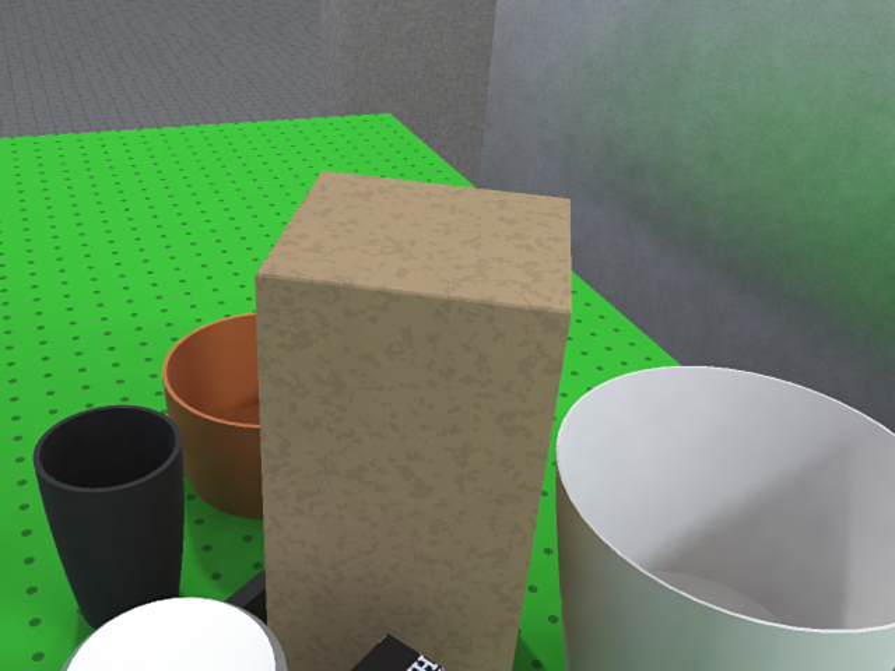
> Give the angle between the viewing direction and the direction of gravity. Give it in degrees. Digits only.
59
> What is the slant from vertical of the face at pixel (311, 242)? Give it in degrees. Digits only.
90
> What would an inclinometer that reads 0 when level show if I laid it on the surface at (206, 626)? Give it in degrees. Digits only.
0
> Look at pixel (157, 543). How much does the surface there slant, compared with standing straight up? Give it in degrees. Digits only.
4
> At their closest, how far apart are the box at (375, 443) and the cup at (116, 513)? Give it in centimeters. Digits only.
6.0
